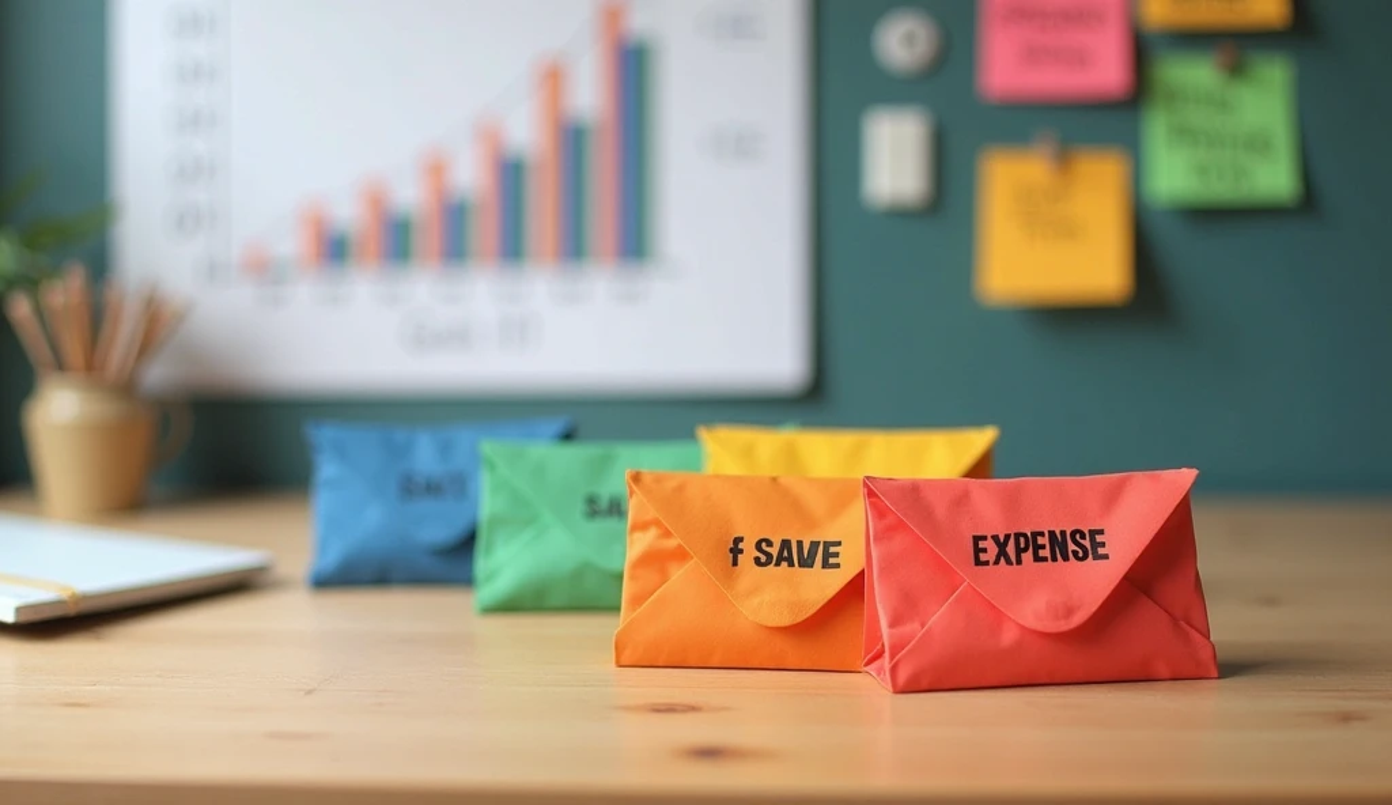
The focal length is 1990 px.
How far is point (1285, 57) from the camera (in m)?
1.168
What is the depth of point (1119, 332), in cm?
118.1
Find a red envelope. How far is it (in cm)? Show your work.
Position in the image: (1033, 581)
Edge pixels: (866, 584), (1198, 581)
Span in pixels = sqrt((1198 - 866)^2 + (584 - 581)^2) = 332 px
Physical span ≈ 12.5 cm
Depth = focal length * physical span / span in pixels = 1990 * 12.5 / 332 = 74.9 cm
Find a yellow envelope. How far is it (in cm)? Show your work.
Position in the image: (847, 450)
Edge pixels: (702, 450), (991, 453)
Span in pixels = sqrt((991 - 702)^2 + (453 - 450)^2) = 289 px
Physical span ≈ 12.4 cm
Depth = focal length * physical span / span in pixels = 1990 * 12.4 / 289 = 85.4 cm
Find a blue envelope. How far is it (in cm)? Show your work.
Position in the image: (403, 499)
Edge pixels: (316, 543), (567, 418)
Span in pixels = sqrt((567 - 316)^2 + (543 - 418)^2) = 280 px
Physical span ≈ 13.1 cm
Depth = focal length * physical span / span in pixels = 1990 * 13.1 / 280 = 93.1 cm
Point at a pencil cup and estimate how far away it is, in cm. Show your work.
Position in the image: (97, 443)
Edge pixels: (25, 446), (186, 441)
Span in pixels = sqrt((186 - 25)^2 + (446 - 441)^2) = 161 px
Physical span ≈ 9.2 cm
Depth = focal length * physical span / span in pixels = 1990 * 9.2 / 161 = 113.7 cm
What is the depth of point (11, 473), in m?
1.279
